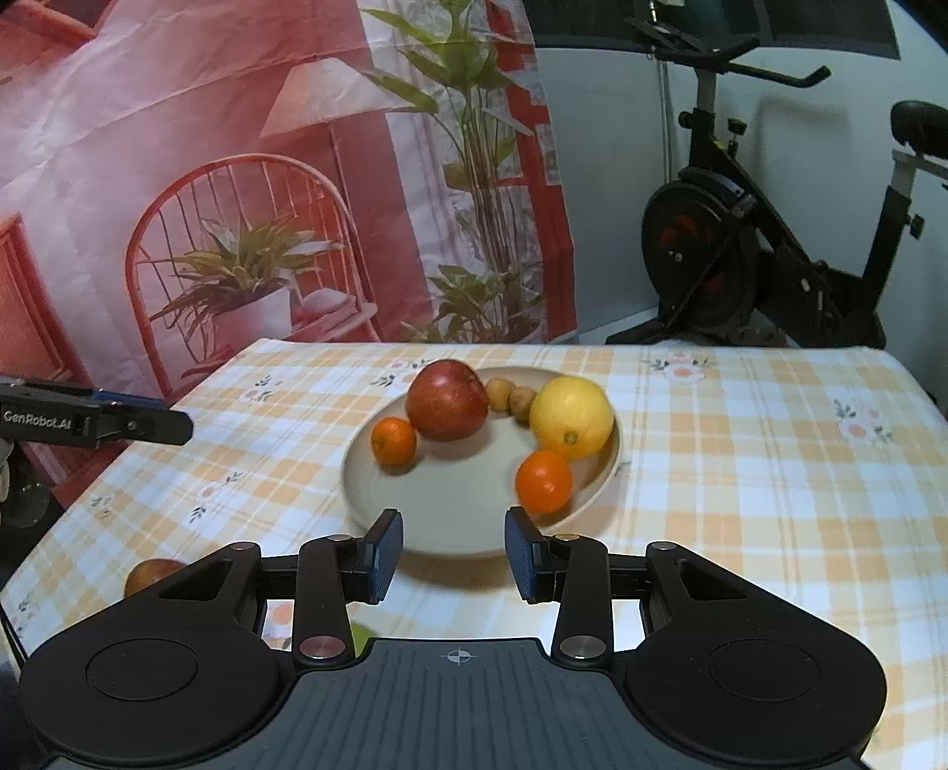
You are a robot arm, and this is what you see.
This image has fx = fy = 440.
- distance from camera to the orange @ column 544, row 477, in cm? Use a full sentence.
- The depth of the orange @ column 544, row 477 is 25.2cm.
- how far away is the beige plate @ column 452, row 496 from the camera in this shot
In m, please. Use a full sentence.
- The distance from the camera to the beige plate @ column 452, row 496 is 0.299m.
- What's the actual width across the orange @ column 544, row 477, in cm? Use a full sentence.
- The physical width of the orange @ column 544, row 477 comes out to 3.4cm.
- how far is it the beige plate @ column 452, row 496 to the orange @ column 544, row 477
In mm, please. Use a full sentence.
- In the real scene, the beige plate @ column 452, row 496 and the orange @ column 544, row 477 are separated by 74mm, point to point.
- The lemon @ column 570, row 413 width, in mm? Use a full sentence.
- The span of the lemon @ column 570, row 413 from edge to edge is 53mm.
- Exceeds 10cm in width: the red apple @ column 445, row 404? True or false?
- false
